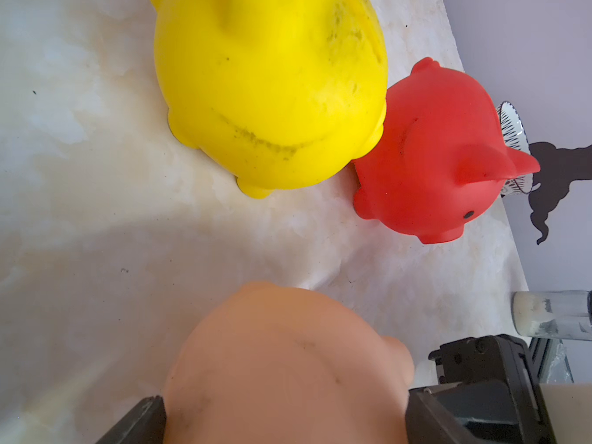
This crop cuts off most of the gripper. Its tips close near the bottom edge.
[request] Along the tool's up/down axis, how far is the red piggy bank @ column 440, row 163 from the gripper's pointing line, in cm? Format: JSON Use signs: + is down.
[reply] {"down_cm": -4.8}
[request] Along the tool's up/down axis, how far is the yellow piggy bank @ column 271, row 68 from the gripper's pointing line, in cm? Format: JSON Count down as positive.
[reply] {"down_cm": -9.5}
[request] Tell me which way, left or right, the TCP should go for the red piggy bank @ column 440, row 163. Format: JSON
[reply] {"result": "right"}
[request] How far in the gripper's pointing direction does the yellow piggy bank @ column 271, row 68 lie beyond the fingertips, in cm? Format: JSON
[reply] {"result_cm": 6.1}
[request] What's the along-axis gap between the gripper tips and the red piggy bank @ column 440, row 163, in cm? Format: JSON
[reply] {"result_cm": 13.1}
